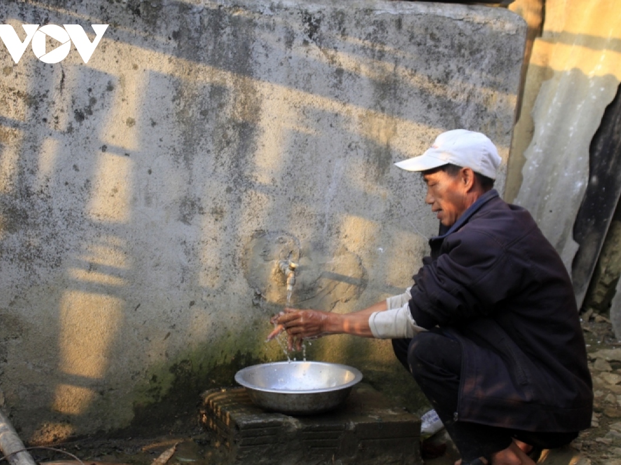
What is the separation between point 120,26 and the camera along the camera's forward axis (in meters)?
3.18

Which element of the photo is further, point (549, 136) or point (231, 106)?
point (549, 136)

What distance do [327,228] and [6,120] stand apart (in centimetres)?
150

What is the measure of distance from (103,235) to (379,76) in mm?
1469

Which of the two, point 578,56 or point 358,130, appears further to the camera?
point 578,56

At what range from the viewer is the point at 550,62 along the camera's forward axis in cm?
600

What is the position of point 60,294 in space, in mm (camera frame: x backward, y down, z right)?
(-3240, 272, -1094)

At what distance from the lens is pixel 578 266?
5.46 m

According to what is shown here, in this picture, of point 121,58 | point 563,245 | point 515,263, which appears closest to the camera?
point 515,263

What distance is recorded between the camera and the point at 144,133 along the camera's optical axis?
326cm

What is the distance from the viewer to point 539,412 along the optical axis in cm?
261

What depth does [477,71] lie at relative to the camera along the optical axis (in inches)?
141

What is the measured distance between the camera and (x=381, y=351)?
12.1 feet

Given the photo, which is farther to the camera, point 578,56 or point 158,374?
point 578,56

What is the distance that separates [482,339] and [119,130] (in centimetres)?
177

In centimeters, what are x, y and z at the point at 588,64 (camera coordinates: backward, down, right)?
(-556, -128, 211)

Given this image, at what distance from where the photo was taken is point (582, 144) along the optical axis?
542cm

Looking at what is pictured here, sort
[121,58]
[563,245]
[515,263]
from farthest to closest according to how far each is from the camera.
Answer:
[563,245]
[121,58]
[515,263]

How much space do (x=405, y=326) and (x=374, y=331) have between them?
0.46 ft

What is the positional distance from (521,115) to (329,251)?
3198mm

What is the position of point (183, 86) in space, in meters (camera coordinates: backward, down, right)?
(-3.27, -0.65, -0.56)

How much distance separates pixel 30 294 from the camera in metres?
3.20

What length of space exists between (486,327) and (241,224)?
1.27 meters
